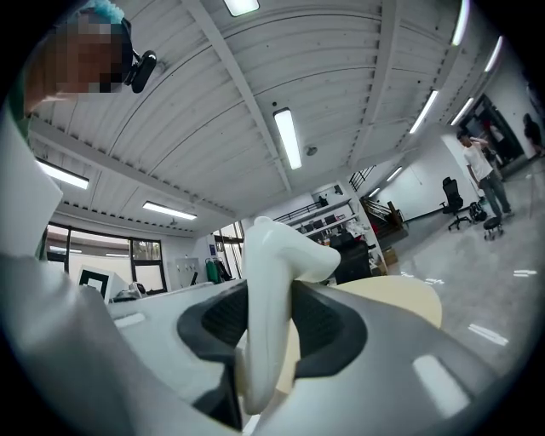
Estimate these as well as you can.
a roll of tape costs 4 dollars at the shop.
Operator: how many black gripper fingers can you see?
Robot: there are two black gripper fingers.
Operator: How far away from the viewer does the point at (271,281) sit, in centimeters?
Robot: 9.1 centimetres
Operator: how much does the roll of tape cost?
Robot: it costs 4 dollars.
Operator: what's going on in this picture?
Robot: a gripper holds a glossy white object in a bright workshop-like room with ceiling lights, an office chair and people around.
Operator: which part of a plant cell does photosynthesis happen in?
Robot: the chloroplast
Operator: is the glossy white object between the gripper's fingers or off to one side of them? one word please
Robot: between
